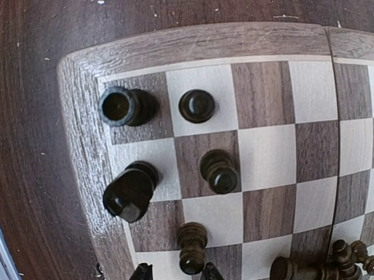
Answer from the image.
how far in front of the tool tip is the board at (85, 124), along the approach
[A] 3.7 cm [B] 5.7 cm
[A] 3.7 cm
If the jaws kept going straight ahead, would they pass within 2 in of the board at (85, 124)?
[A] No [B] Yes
[A] No
